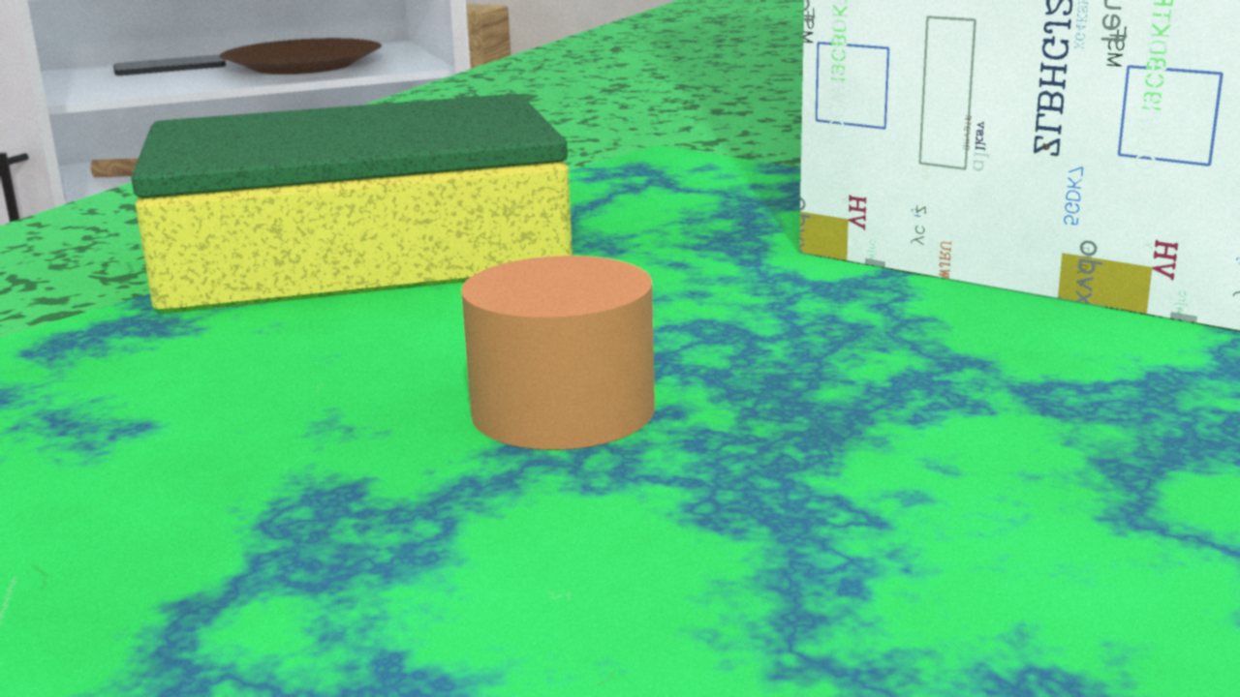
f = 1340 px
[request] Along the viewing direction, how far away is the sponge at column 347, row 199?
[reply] About 0.345m
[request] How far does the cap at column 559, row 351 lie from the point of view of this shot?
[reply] About 0.256m
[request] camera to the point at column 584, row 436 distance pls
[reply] About 0.263m
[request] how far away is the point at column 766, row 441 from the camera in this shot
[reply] About 0.265m
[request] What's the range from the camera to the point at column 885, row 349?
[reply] About 0.308m
